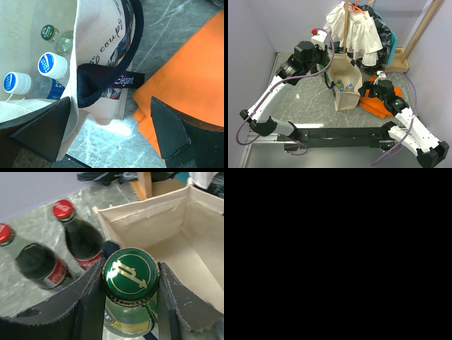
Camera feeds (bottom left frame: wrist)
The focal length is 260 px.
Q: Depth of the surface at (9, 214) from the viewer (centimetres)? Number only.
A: 69.6
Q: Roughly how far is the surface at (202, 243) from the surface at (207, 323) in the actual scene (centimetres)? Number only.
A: 49.0
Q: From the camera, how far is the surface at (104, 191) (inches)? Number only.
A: 26.9
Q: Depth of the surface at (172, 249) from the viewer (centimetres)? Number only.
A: 58.0
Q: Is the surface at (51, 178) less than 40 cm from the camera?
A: No
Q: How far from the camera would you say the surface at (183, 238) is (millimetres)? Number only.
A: 581
